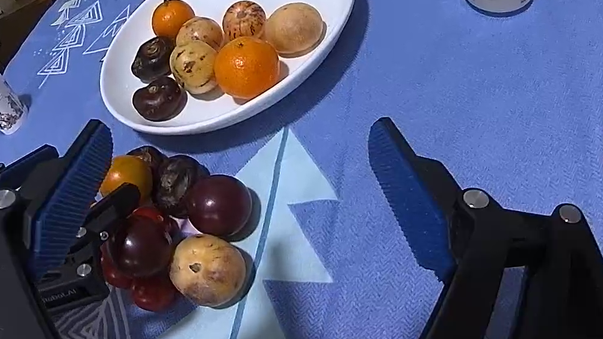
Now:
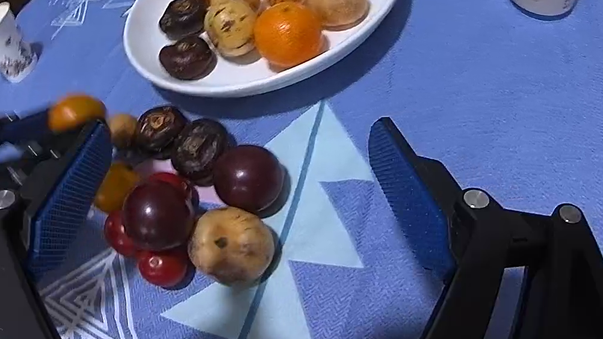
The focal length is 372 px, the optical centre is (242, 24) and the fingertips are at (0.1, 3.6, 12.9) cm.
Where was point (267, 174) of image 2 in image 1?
[236, 201]
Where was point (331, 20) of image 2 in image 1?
[287, 48]
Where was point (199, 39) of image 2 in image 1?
[168, 79]
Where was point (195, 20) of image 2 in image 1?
[163, 61]
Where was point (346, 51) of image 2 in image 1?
[304, 76]
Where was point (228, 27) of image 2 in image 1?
[189, 68]
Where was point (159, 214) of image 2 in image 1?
[141, 245]
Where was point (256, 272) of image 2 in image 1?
[226, 296]
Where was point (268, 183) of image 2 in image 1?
[237, 209]
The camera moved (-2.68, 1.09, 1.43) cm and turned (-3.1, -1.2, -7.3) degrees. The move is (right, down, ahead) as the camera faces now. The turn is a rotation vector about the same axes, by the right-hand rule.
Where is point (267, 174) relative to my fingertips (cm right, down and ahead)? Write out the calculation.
Match in image 1: (236, 201)
Lens distortion: too large to triangulate
Estimated depth: about 18.6 cm
Right of the camera: about 1.4 cm
Down from the camera: about 8.0 cm
From the fingertips = (right, down, depth) - fingertips = (1.4, 8.0, 18.6) - (0.1, 3.6, 12.9) = (1.3, 4.4, 5.7) cm
Between the fingers? no
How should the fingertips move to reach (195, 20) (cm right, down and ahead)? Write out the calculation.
Match in image 1: (163, 61)
Lens distortion: too large to triangulate
Estimated depth: about 32.9 cm
Right of the camera = (x - centre x) * depth / focal length = (195 - 242) * 32.9 / 372 = -4.2 cm
Down from the camera = (y - centre y) * depth / focal length = (20 - 24) * 32.9 / 372 = -0.4 cm
From the fingertips = (right, down, depth) - fingertips = (-4.2, -0.4, 32.9) - (0.1, 3.6, 12.9) = (-4.3, -4.0, 20.0) cm
Between the fingers? no
